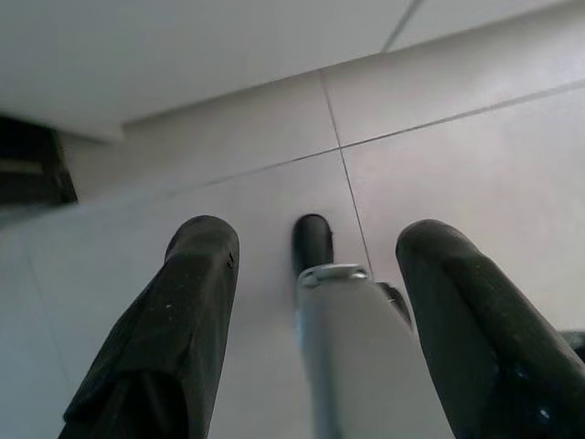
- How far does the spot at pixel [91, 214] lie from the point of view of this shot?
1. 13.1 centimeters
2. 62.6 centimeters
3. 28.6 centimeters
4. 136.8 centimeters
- 2
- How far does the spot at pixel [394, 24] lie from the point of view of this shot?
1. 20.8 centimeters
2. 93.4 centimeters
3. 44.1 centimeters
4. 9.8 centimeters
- 3
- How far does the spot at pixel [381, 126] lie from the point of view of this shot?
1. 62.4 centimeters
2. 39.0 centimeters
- 1
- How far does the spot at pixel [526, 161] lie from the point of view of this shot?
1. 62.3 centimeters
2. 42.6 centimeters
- 1
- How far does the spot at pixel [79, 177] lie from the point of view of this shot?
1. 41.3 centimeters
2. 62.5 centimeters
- 2
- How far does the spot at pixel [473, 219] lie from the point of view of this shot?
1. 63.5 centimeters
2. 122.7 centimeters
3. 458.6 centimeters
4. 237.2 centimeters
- 1
